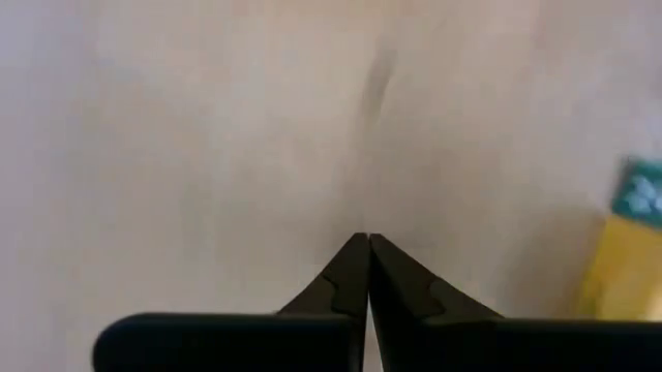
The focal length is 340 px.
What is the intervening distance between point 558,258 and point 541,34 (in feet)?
0.249

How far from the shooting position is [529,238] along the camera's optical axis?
0.380ft

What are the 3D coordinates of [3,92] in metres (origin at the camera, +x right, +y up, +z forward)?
(-0.122, 0.036, 0.123)

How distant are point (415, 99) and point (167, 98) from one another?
0.087m

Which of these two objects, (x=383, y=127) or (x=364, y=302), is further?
(x=383, y=127)

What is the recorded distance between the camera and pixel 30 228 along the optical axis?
0.420 feet

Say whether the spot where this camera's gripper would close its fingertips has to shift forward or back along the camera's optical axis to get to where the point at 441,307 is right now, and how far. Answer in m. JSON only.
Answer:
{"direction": "back", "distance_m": 0.049}

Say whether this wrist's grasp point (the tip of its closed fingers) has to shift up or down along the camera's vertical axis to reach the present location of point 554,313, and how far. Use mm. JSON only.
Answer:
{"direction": "down", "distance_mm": 25}

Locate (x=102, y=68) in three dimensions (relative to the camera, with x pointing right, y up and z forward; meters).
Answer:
(-0.083, 0.044, 0.119)

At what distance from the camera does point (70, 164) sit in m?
0.124

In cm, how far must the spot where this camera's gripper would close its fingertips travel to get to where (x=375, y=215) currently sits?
1.4

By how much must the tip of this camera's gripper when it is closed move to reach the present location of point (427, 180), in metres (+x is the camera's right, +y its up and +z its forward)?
(0.022, 0.022, 0.006)

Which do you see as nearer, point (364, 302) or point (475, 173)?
point (364, 302)

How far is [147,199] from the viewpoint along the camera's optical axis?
12.4cm

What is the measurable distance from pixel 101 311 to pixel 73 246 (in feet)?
0.091

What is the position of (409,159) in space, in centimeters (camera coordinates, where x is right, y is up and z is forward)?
(2.6, 1.0, 11.6)

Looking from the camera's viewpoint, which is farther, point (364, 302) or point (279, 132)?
point (279, 132)

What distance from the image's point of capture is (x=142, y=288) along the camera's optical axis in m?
0.128

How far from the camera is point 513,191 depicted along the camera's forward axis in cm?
11.4

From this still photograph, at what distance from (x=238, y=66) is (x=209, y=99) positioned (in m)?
0.016

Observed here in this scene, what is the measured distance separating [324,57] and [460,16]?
0.154ft

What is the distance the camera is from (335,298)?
0.209 ft

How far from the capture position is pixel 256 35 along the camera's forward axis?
0.114m

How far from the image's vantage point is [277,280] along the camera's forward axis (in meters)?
0.124

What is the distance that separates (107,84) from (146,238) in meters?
0.058
